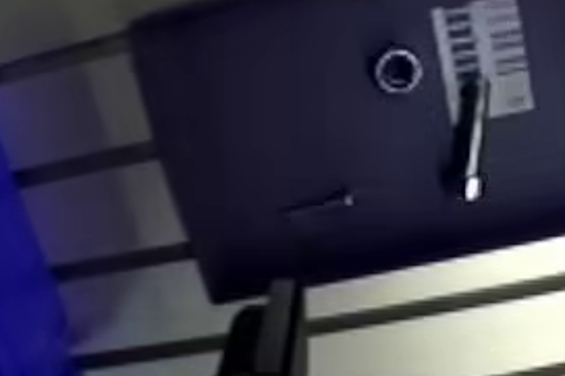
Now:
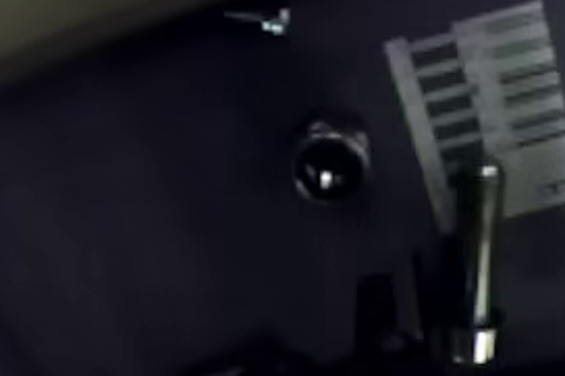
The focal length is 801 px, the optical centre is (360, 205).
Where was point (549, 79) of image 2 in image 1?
[517, 38]
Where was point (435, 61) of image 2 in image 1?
[457, 21]
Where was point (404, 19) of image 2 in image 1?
out of view
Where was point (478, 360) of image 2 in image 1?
[469, 197]
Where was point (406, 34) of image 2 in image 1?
[443, 5]
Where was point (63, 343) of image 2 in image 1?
[211, 179]
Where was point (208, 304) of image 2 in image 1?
[310, 159]
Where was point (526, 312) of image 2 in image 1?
[498, 180]
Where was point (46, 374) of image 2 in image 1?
[200, 195]
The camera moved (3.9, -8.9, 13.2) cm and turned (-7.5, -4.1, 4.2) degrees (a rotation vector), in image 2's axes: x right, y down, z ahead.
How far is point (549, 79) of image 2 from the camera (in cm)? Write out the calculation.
Same point in image 1: (517, 38)
Lens distortion: too large to triangulate
Depth ≈ 17.4 cm
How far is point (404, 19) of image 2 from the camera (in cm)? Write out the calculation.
Same point in image 1: out of view, so can't triangulate
Depth ≈ 16.8 cm
